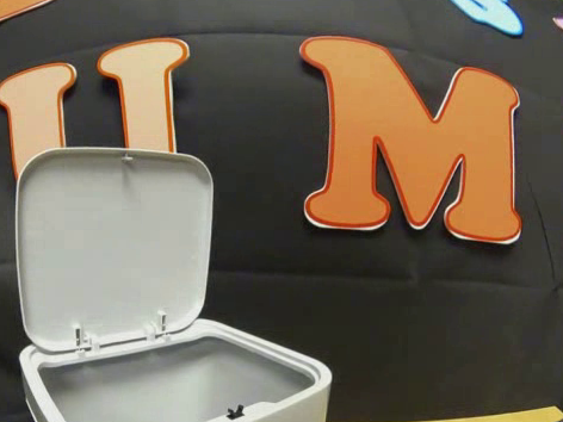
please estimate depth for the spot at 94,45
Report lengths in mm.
about 524 mm
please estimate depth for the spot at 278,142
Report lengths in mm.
about 523 mm
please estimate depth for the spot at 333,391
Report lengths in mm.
about 540 mm
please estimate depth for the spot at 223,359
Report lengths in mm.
about 396 mm
